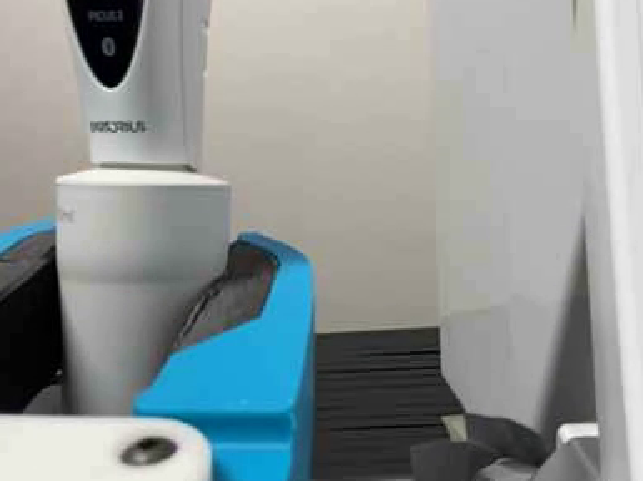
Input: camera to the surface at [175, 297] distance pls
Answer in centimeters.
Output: 11.3 cm
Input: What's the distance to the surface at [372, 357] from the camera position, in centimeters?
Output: 69.1 cm
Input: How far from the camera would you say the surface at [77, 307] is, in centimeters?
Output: 11.3 cm
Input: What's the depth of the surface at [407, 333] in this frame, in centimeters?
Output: 72.9 cm
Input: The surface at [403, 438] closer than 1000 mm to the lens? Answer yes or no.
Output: yes
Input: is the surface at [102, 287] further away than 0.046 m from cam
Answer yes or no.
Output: yes
